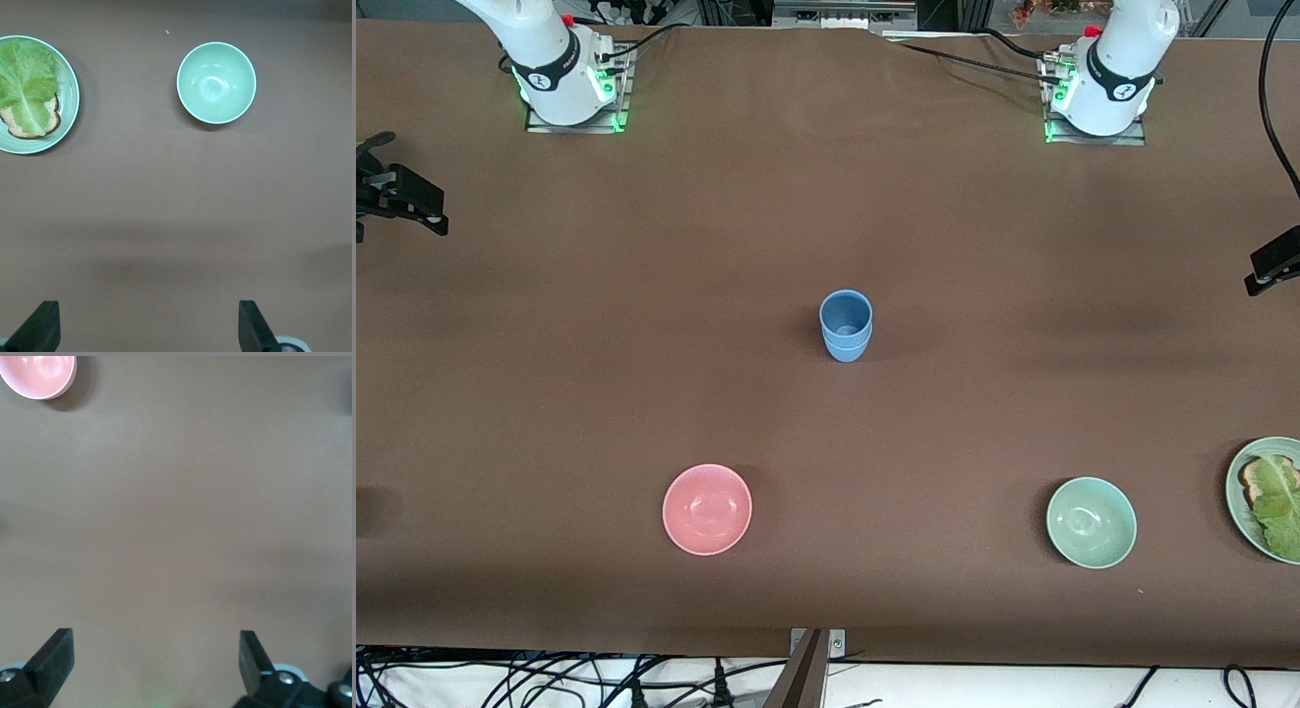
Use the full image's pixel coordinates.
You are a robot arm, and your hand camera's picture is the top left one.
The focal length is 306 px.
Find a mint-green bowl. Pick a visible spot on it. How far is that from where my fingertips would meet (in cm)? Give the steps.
Where the fingertips would meet: at (149, 307), depth ≈ 16.4 cm
Mint-green bowl: at (216, 83), depth ≈ 54.4 cm
Forward = object depth − fingertip depth = 54.4 − 16.4 = 38.0 cm
Right of the fingertips ≈ 9.5 cm
Down from the fingertips ≈ -25.6 cm
Total distance = √(forward² + right² + down²) = √(38.0² + 9.5² + (-25.6)²) = 46.8 cm
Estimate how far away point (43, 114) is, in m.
0.52
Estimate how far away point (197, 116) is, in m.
0.51
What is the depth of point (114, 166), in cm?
56.3
